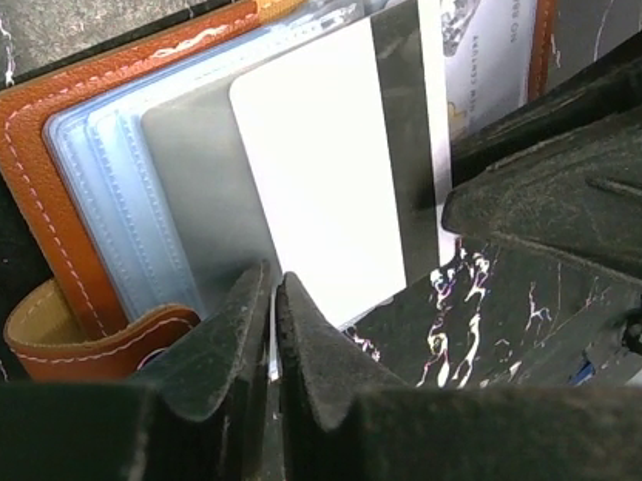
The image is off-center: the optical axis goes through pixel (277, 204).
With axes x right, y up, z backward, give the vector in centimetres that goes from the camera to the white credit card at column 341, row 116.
[1.4, 2.0, -13.7]

